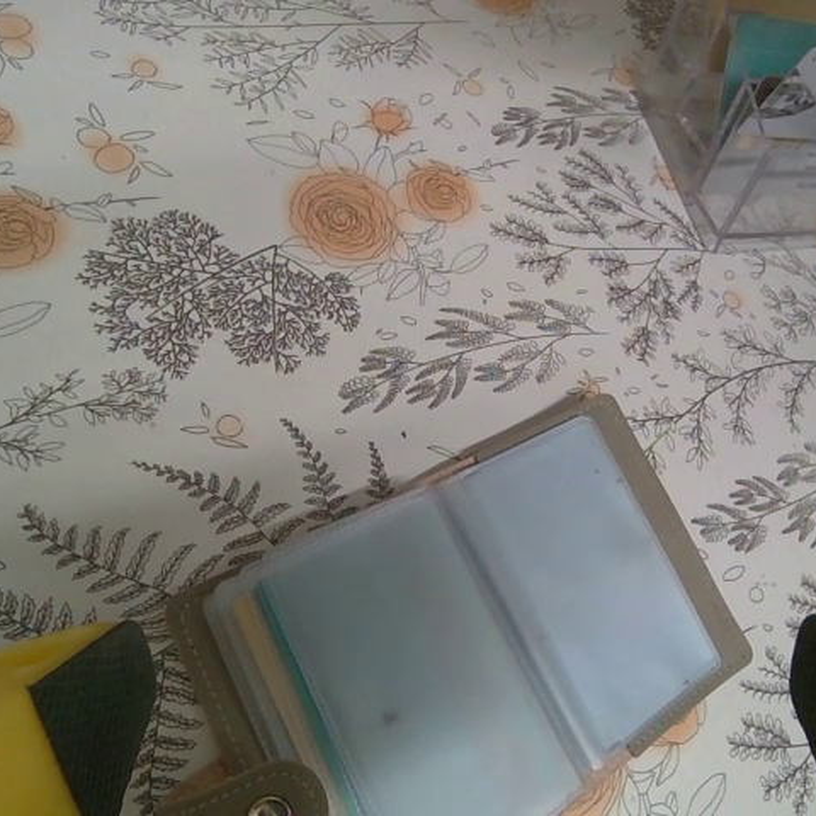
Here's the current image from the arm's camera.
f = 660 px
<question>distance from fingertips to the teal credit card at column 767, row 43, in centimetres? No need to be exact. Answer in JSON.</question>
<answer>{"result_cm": 30}</answer>
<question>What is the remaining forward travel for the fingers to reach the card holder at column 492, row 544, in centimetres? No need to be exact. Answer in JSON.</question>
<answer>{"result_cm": 9}</answer>
